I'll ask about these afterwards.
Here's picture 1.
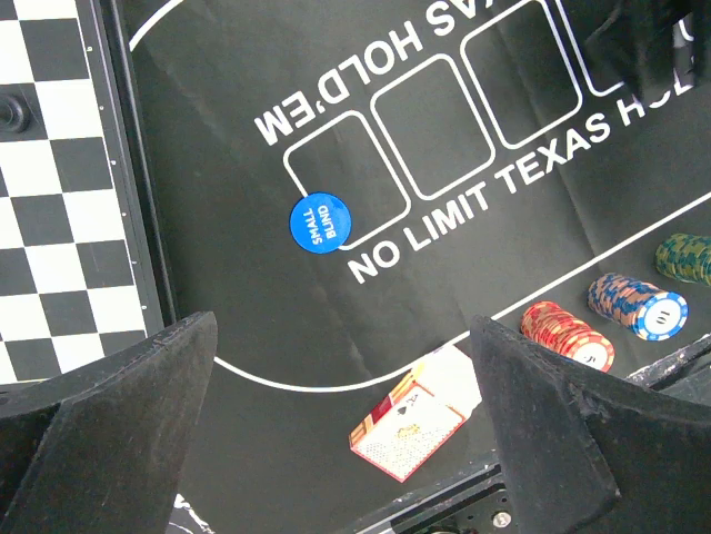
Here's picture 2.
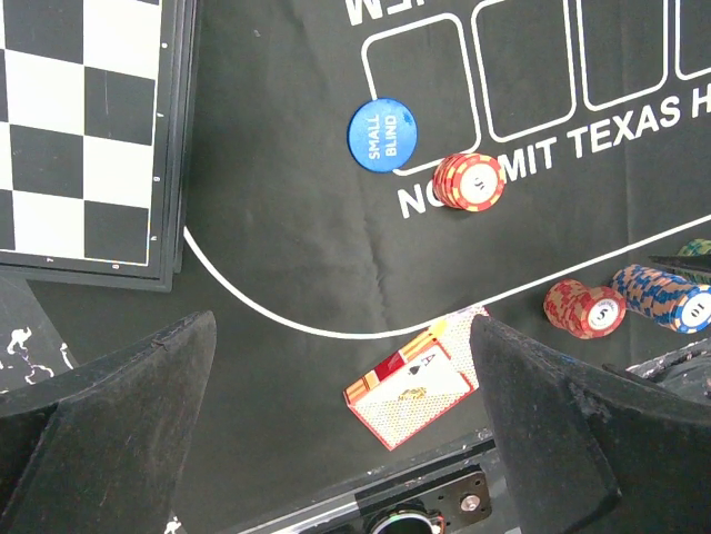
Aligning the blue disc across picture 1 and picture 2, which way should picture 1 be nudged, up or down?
Up

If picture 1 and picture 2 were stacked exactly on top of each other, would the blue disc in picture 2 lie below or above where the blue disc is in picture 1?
Above

